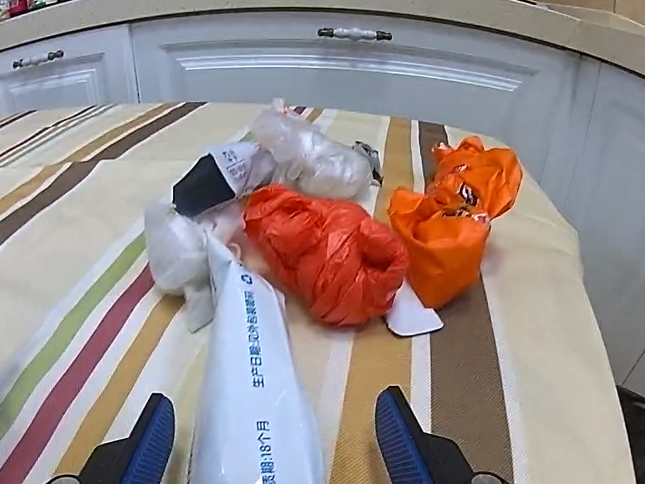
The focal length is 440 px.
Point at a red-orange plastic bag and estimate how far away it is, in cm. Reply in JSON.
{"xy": [324, 248], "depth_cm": 16.2}
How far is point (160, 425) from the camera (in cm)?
10.8
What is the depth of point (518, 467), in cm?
12.1
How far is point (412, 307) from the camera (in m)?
0.182
